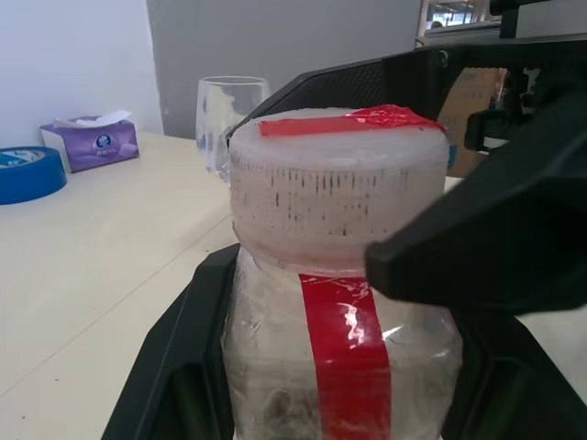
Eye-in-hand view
Estimate the camera's range to the red label strip seen at (347,353). I need it in meters. Answer: 0.057m
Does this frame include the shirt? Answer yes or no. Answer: no
